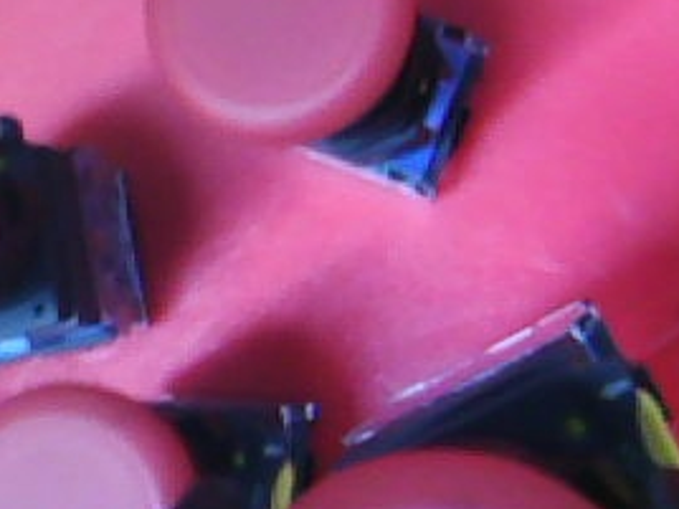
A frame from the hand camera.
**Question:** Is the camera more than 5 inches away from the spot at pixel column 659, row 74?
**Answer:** yep

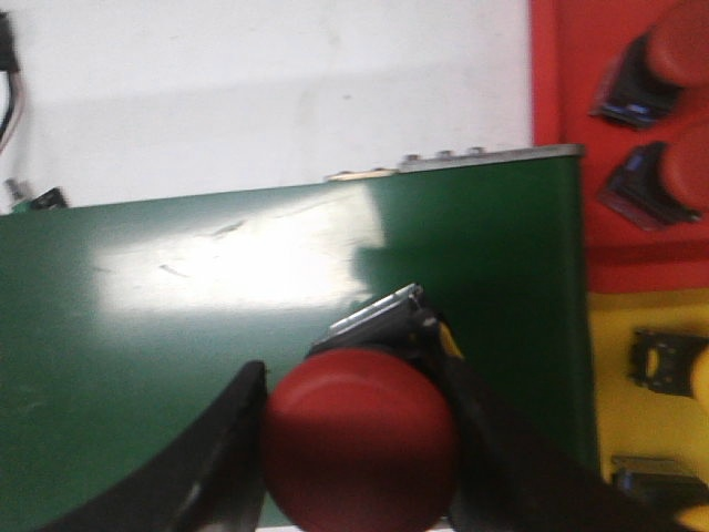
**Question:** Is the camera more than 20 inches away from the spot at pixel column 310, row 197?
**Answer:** nope

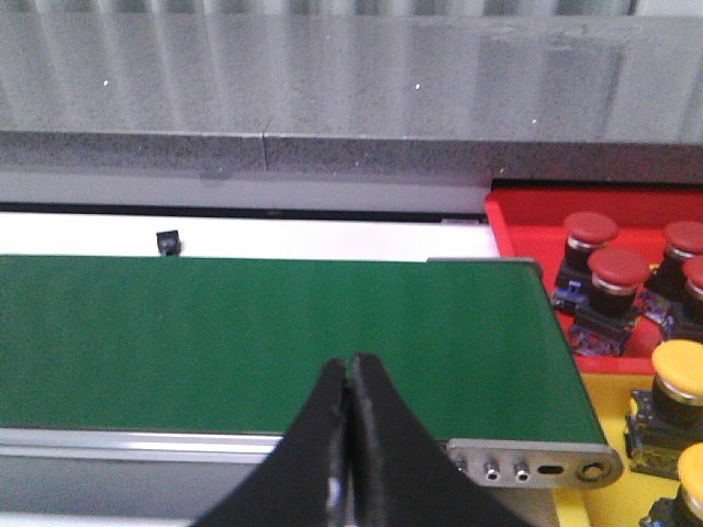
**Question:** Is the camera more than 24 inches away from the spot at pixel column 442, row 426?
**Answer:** nope

